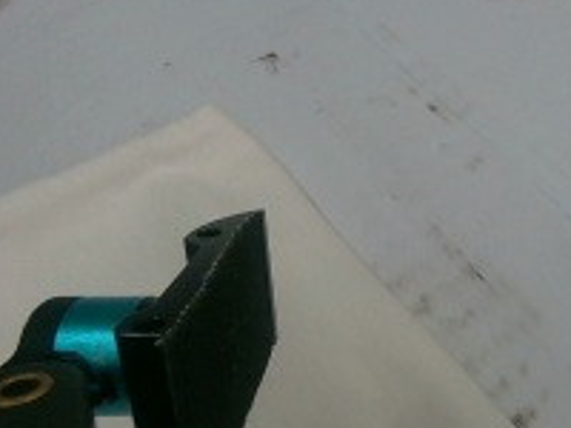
<question>Along the optical axis, what's the offset from pixel (132, 318) to pixel (378, 55)? No need to be exact.</question>
<answer>18 cm</answer>
<question>What's the camera depth reading for pixel (164, 132)? No need to be exact.</question>
<answer>25 cm</answer>
<question>Please estimate how far pixel (132, 318) lies from pixel (378, 55). No need to be exact.</question>
<answer>21 cm</answer>
